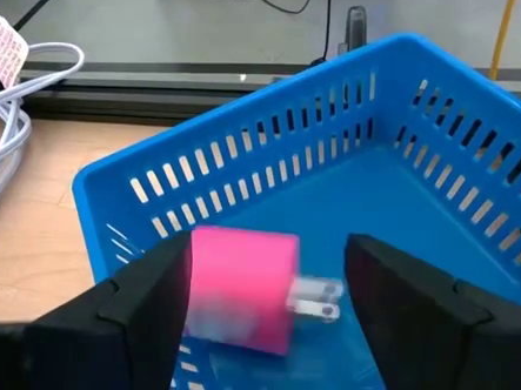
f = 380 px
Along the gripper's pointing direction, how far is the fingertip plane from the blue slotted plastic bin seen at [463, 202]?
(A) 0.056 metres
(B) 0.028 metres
(A) 0.056 metres
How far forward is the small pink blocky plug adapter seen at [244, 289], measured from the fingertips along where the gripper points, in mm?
6 millimetres
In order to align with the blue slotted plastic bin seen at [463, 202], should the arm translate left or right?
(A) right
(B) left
(A) right
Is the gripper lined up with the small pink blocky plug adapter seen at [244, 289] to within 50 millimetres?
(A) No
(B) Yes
(B) Yes
